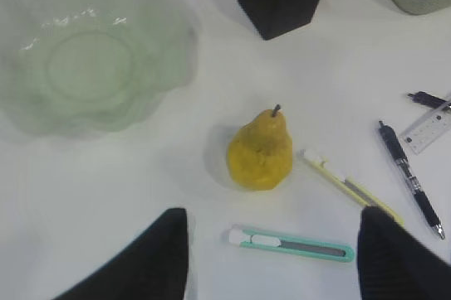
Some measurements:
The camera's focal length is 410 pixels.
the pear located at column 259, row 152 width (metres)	0.066
